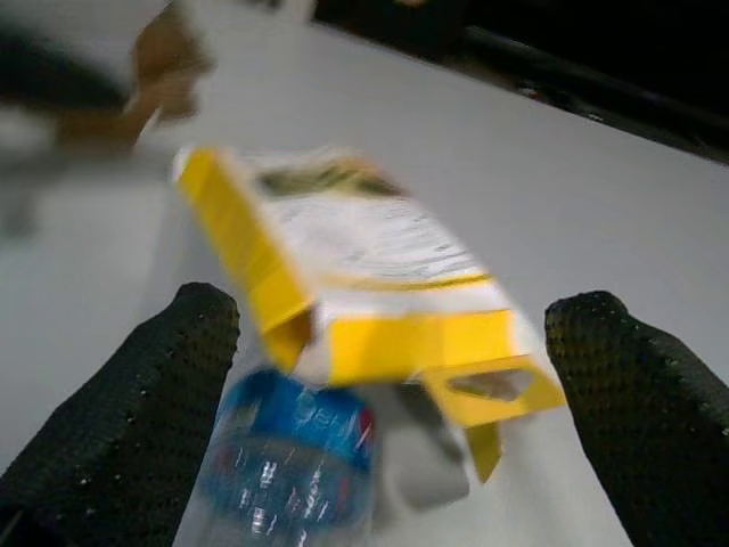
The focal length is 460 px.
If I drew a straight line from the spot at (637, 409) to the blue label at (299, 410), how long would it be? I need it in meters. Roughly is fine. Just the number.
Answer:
0.08
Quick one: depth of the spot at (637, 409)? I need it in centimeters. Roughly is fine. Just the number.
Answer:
7
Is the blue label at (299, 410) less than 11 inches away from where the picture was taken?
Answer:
Yep
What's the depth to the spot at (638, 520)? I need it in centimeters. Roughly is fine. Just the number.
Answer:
7
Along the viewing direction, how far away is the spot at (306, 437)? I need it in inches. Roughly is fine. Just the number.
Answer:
5
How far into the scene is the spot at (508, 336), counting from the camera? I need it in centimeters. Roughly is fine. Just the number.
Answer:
15
